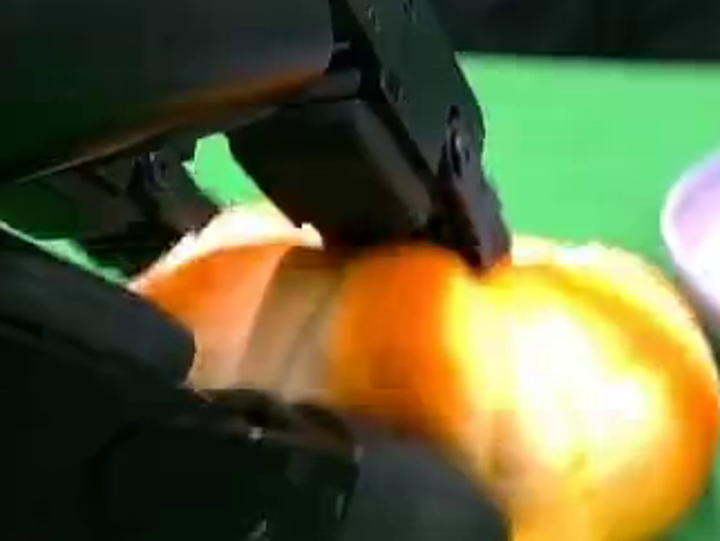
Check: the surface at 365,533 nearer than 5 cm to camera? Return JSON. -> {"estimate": false}
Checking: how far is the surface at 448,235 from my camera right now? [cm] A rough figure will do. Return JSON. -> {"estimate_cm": 13}
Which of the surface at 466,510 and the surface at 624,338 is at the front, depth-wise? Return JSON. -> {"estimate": "surface at 466,510"}
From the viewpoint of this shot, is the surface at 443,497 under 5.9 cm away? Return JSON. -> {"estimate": false}
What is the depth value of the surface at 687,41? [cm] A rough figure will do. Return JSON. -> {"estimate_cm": 82}
